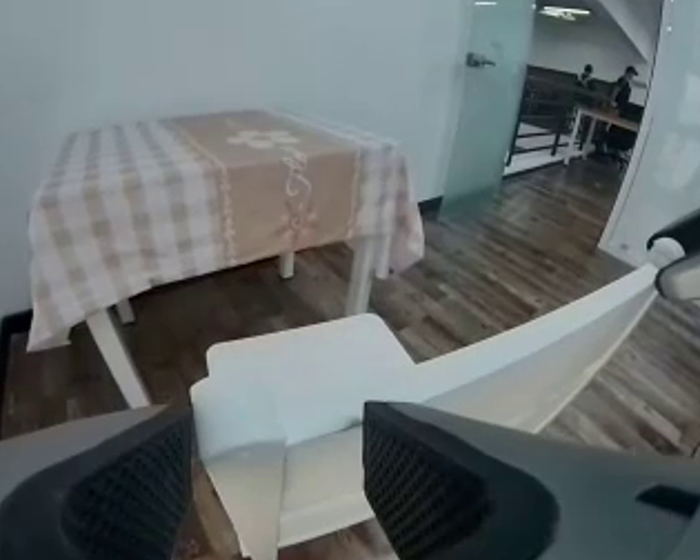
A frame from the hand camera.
Is pixel [534, 198] set back farther from the camera than pixel [521, 283]? yes
Which lies at the greater depth: pixel [12, 321] or pixel [563, 205]? pixel [563, 205]
Estimate the distance between the camera and pixel [114, 370]. 66 cm
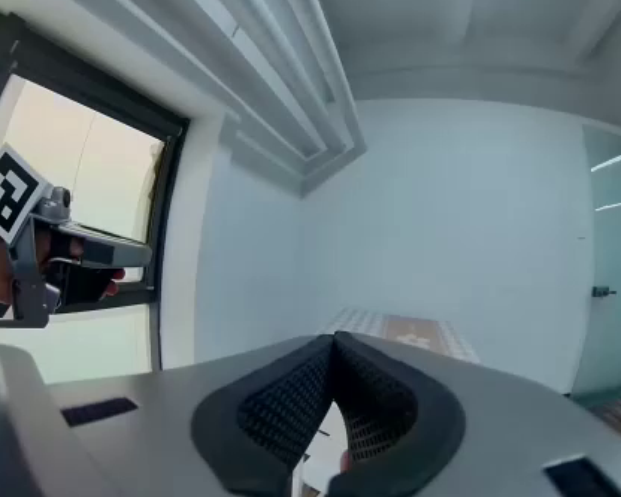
Is pixel [220, 149] set back farther from the camera than pixel [224, 266]? no
Estimate the distance between the camera and pixel [394, 48]. 162 cm
